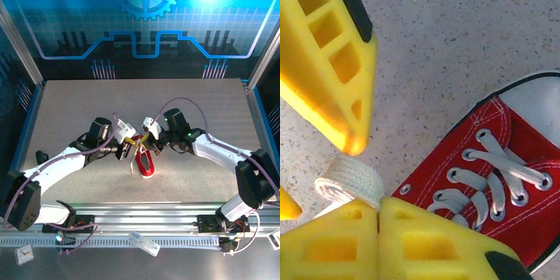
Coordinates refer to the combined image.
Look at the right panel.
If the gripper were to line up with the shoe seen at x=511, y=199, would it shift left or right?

For the shoe seen at x=511, y=199, it's right.

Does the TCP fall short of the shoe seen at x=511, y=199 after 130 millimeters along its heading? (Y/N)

N

